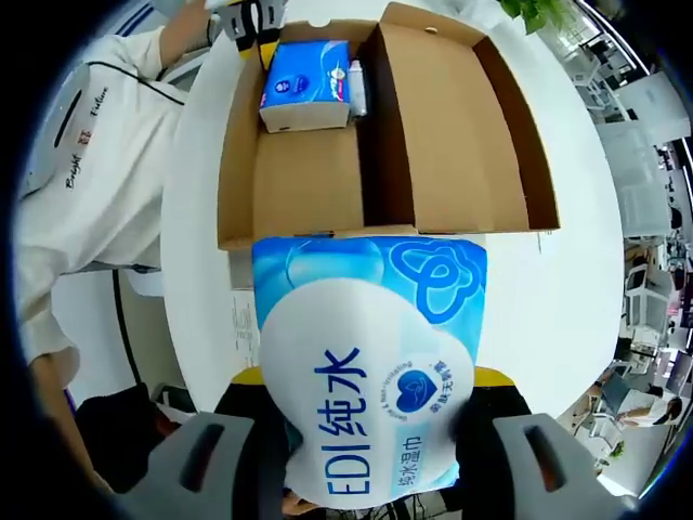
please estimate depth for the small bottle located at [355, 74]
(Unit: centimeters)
The small bottle located at [355, 74] sits about 22 cm away.
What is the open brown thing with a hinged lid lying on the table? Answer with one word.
Box
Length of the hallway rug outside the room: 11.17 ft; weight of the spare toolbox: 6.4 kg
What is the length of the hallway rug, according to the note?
The hallway rug is 11.17 ft long.
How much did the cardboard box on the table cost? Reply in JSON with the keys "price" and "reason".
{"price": null, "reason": "The photo doesn't show what the cardboard box cost."}
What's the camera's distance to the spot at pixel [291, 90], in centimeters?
The depth is 18 cm.
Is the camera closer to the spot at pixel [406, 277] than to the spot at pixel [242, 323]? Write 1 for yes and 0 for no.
1
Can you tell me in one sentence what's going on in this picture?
A gripper holds a blue and white package of wipes in front of an open cardboard box on a white table, while a person in a white shirt stands nearby and a second gripper reaches toward the items in the box.
